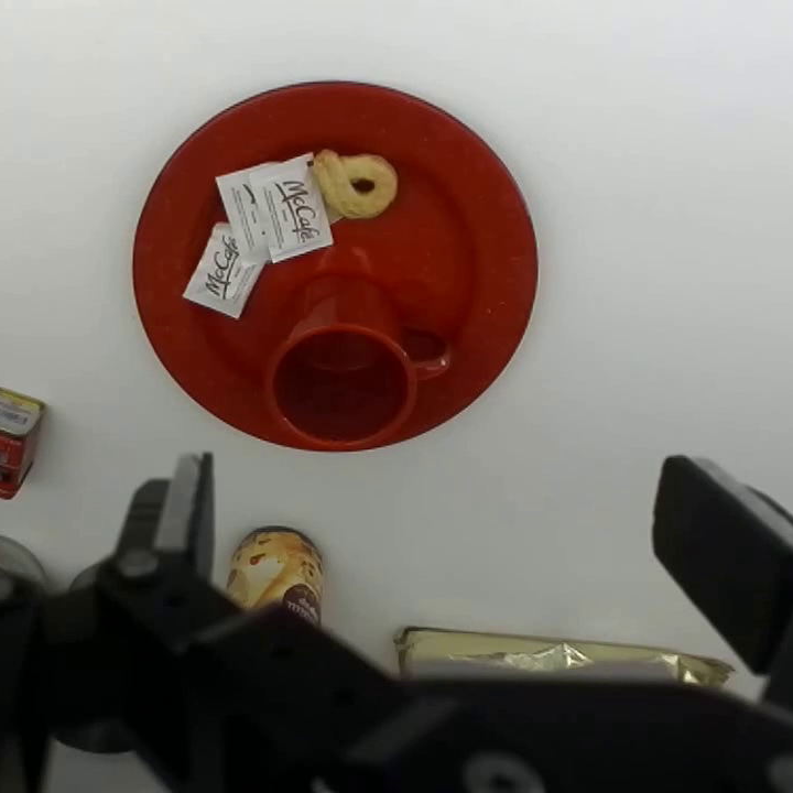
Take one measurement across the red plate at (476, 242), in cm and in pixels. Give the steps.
True size ≈ 24.6 cm
Opposite edges: (133, 273), (535, 255)
Size in the image = √((535 - 133)² + (273 - 255)²) = 402 px
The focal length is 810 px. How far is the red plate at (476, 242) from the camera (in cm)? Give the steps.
Depth = focal length · true size / size in the image = 810 · 24.6 / 402 = 49.6 cm
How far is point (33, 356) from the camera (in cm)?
57.1
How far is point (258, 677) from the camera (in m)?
0.088
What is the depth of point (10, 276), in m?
0.539
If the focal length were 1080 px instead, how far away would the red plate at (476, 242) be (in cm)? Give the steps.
Depth = focal length · true size / size in the image = 1080 · 24.6 / 402 = 66.1 cm
